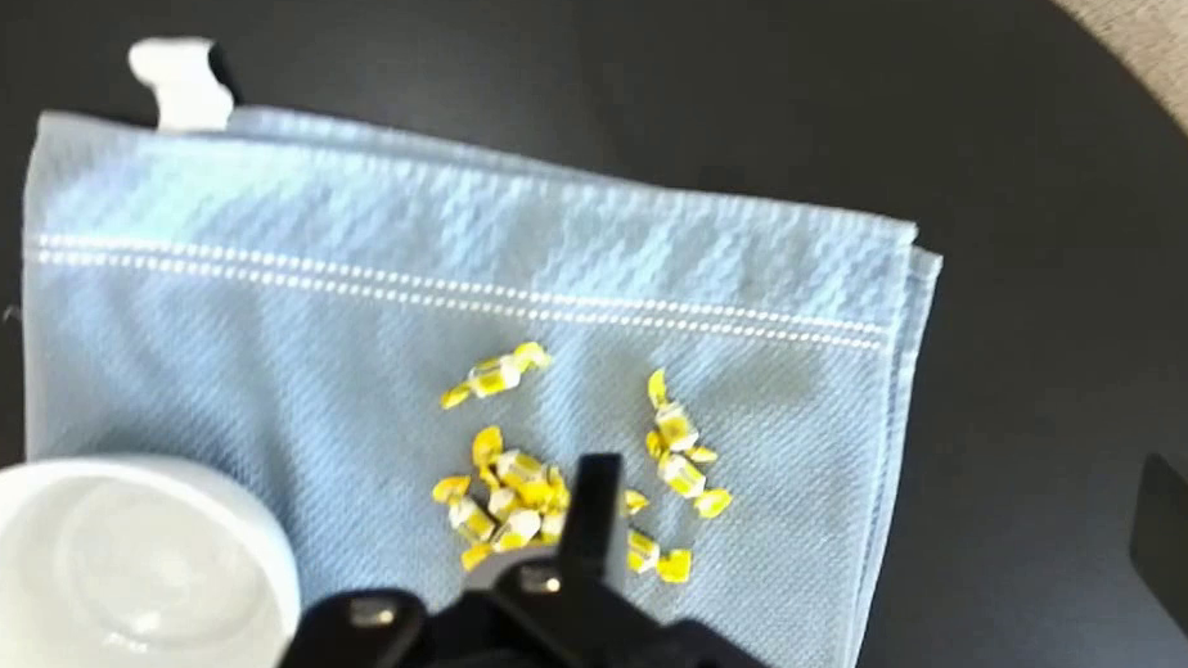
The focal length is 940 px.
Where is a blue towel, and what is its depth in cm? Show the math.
Location: (286, 265)
Endpoints: (23, 303), (897, 466)
Size in pixels = sqrt((897 - 23)^2 + (466 - 303)^2) = 889 px
True size: about 42.3 cm
Depth = focal length * true size / size in pixels = 940 * 42.3 / 889 = 44.7 cm
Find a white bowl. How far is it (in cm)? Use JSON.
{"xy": [97, 590], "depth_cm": 46.0}
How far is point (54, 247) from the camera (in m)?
0.423
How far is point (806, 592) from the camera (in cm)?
51.0
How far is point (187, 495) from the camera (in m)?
0.386
